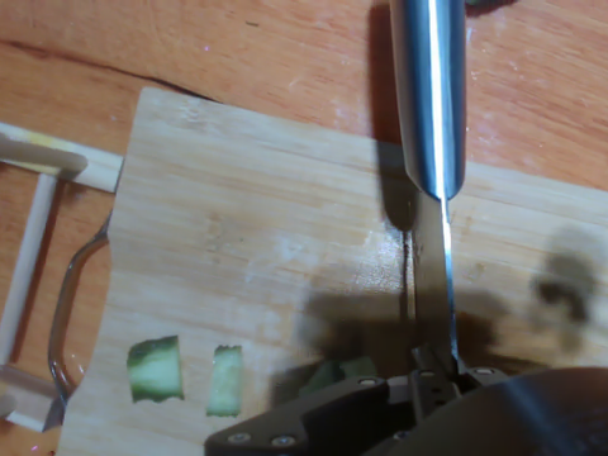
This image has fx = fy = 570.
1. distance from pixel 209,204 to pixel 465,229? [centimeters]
12.8 centimeters.
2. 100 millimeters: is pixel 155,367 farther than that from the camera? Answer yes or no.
Yes.
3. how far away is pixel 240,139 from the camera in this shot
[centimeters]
28.9 centimeters.
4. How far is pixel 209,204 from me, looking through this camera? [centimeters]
29.0 centimeters.
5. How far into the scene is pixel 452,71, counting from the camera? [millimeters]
174 millimeters.
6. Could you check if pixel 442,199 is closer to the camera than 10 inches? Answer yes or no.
Yes.
